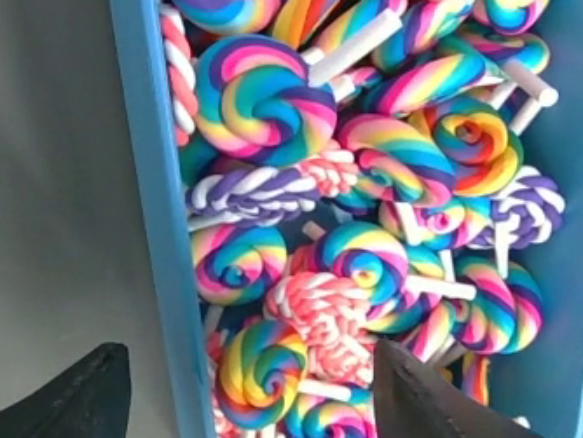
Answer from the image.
What depth would a depth sensor at the camera report for the spot at pixel (426, 341), in millimeters? Just the number.
Answer: 175
I need the actual distance from the spot at pixel (229, 11) to the spot at pixel (32, 2), not the on-screen one. I need it in millimeters. Just the number.
Answer: 45
Out of the spot at pixel (569, 367) and the spot at pixel (32, 2), which one is the farther away?
Answer: spot at pixel (569, 367)
Depth of the spot at pixel (229, 11) from the viewer, in millimeters? Just the number.
Answer: 124
Need depth of the spot at pixel (519, 187) from the camera. I need it in millimeters. Just the number.
Answer: 168
Using depth, how far is the spot at pixel (426, 341) from the spot at pixel (21, 178), in millimeters? Just the number.
Answer: 106
